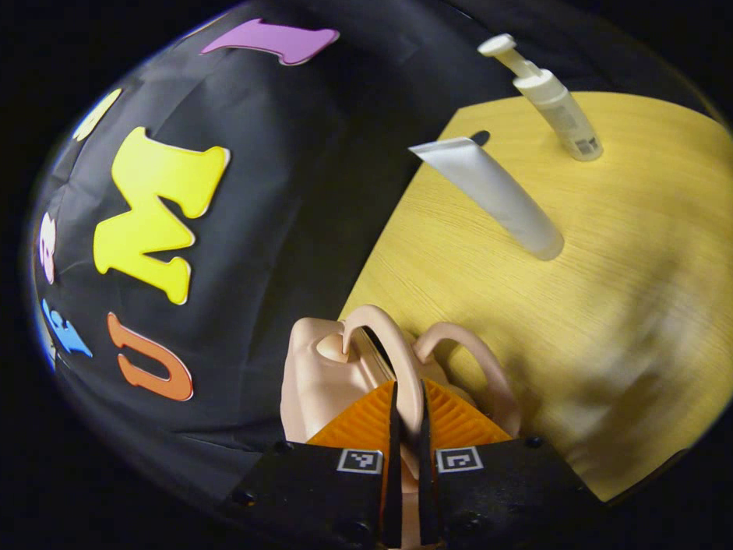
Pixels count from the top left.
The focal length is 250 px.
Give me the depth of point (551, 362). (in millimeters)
151 mm
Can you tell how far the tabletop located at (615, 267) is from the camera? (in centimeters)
12.3 cm
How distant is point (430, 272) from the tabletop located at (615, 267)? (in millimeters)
238 mm
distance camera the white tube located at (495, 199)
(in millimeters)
133 mm
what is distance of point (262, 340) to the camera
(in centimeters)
51.8 cm
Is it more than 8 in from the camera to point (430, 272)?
Yes
